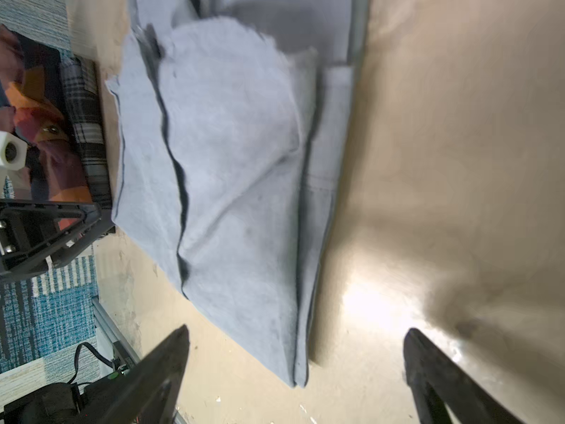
Say whether the spot at [465, 209] sits closer to the lens than the spot at [138, 189] does. Answer yes or no.

Yes.

Estimate depth: the spot at [307, 119]. Reply in plain English.

The depth is 9.7 cm.

What depth does the camera see the spot at [483, 129] at? Reply in plain English.

It's roughly 8.4 cm from the lens.

From where the camera stands, is the spot at [34, 319] or the spot at [203, 318] closer? Reply in plain English.

Going with the spot at [203, 318].

